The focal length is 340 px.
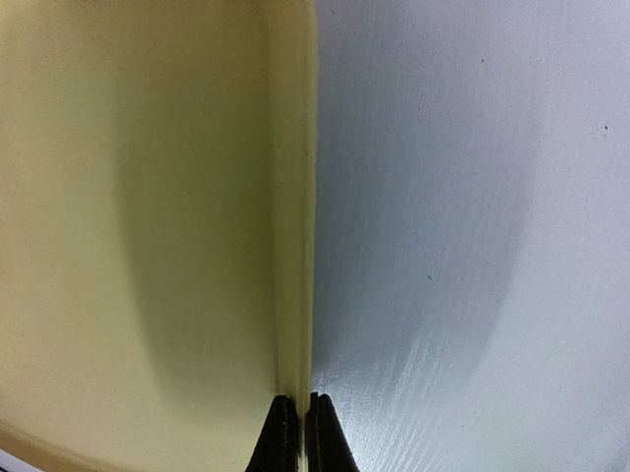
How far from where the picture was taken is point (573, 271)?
0.087 metres

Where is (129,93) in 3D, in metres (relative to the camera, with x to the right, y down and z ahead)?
(-0.045, -0.036, 0.072)

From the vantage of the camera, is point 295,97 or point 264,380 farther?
point 264,380

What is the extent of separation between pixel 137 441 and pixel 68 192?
107 mm

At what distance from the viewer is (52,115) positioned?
73 millimetres

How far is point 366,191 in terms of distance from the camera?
0.080m

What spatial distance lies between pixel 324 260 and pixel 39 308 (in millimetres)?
102

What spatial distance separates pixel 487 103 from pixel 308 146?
0.046 meters

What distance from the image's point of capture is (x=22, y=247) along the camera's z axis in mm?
86

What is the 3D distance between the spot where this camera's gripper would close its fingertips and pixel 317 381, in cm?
0.9

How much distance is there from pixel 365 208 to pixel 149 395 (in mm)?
98

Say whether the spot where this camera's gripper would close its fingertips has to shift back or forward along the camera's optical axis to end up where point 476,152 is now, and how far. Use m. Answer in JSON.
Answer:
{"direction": "back", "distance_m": 0.018}

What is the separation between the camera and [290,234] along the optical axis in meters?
0.084

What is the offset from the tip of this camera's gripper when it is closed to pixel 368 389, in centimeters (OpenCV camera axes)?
(1.8, -0.1, 0.8)

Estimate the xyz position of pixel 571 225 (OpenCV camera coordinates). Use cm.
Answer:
(8.0, -0.3, 8.2)

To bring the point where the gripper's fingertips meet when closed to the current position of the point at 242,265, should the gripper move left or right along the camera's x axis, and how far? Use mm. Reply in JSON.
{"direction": "left", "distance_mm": 19}

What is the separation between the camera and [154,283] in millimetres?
88

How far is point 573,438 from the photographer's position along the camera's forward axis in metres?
0.121

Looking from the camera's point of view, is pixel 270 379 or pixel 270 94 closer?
pixel 270 94

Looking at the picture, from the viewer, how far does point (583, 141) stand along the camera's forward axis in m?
0.073

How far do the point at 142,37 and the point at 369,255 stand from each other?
0.264 feet

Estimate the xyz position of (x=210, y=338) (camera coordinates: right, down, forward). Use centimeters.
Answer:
(-2.9, 3.0, 9.4)

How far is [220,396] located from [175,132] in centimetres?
8.3

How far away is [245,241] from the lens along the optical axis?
0.084 metres

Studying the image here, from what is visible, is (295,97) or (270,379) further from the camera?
(270,379)
